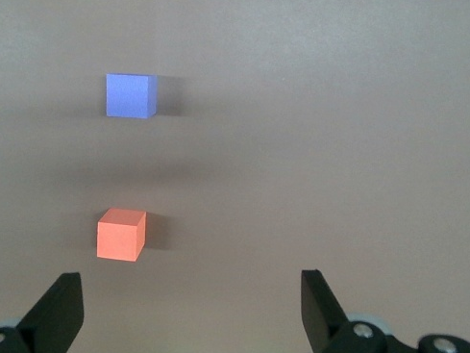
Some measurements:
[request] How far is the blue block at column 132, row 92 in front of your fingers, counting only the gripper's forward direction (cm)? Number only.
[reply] 37
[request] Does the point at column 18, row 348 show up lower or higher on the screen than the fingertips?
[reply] Lower
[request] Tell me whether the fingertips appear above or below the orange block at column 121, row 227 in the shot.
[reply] Below
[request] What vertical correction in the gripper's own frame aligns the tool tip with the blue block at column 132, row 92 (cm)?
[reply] up: 9
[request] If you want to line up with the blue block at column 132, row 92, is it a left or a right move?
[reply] left
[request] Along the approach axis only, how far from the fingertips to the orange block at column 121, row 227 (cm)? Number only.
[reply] 39
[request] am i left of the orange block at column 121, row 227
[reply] No
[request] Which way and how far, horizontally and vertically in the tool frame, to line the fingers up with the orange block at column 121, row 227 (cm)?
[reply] left: 13 and down: 12
